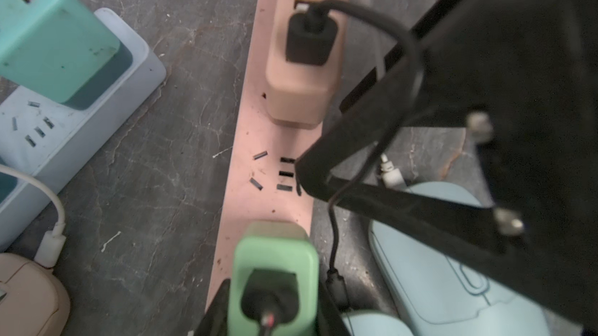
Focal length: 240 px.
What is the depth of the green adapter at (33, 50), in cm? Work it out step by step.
Real size ~ 3.9 cm
Endpoints: (7, 78), (81, 3)
Size in pixels = sqrt((81 - 7)**2 + (78 - 3)**2) = 105 px
Distance from the camera = focal length * real size / size in pixels = 240 * 3.9 / 105 = 8.9 cm
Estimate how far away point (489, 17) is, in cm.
3.6
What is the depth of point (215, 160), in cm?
15.2
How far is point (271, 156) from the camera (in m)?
0.119
